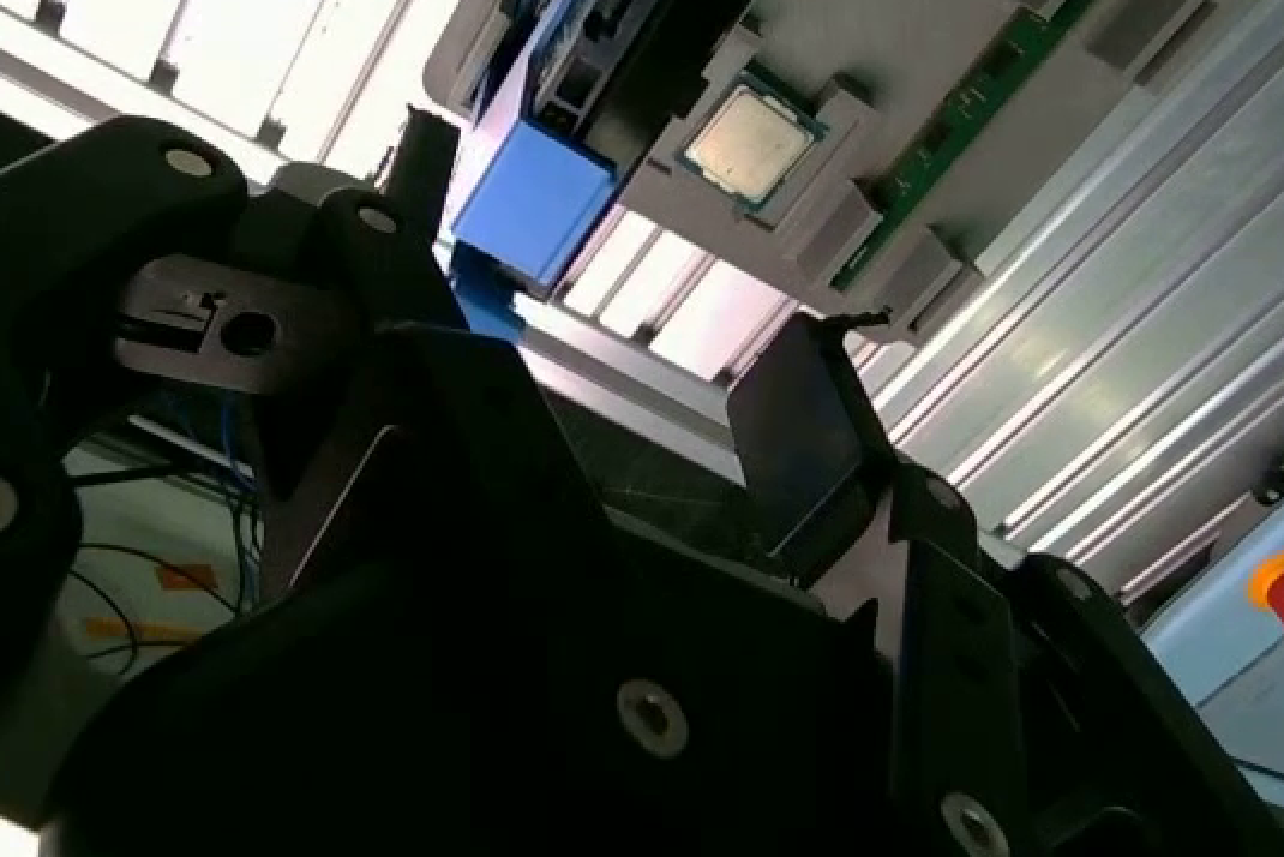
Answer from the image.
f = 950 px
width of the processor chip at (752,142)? 31 mm
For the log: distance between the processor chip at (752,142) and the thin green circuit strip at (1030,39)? I get 88 mm.
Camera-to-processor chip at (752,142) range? The processor chip at (752,142) sits about 311 mm away.
